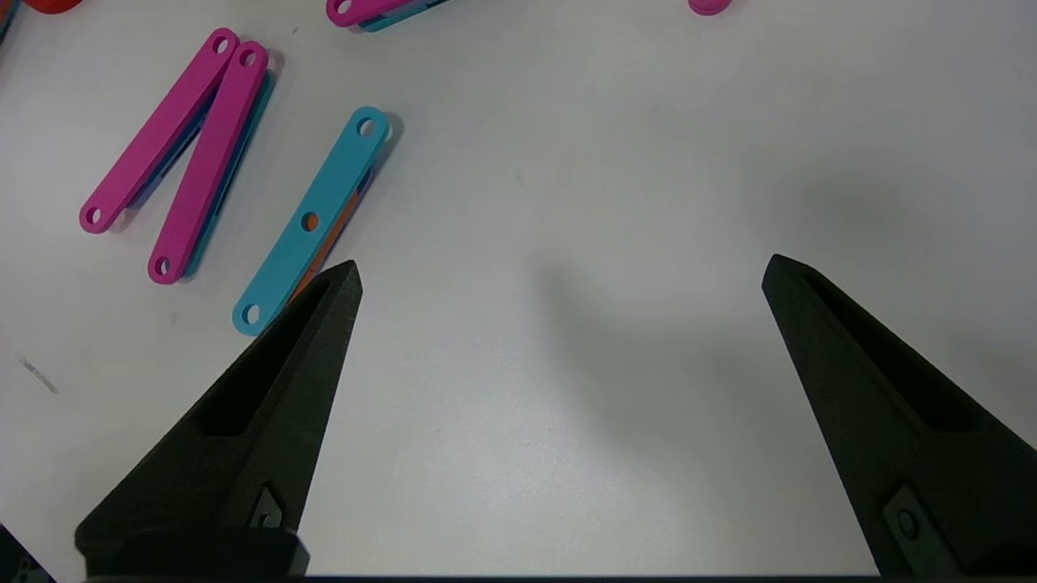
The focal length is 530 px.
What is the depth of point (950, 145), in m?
0.19
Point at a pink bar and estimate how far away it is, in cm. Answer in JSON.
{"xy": [134, 167], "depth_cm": 27.0}
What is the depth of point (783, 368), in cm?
19.2
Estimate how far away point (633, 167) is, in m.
0.22
